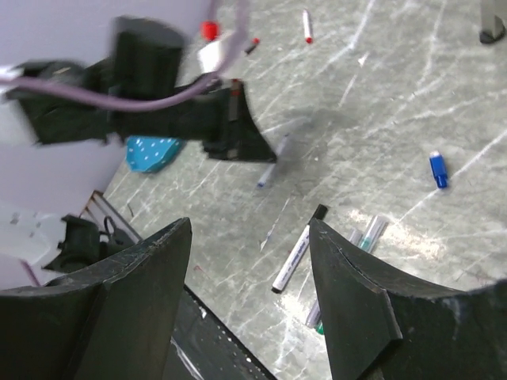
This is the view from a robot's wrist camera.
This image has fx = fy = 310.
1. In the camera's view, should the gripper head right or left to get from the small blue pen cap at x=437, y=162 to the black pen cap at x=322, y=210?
Left
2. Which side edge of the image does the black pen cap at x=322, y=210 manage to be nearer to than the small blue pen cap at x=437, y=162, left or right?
Left
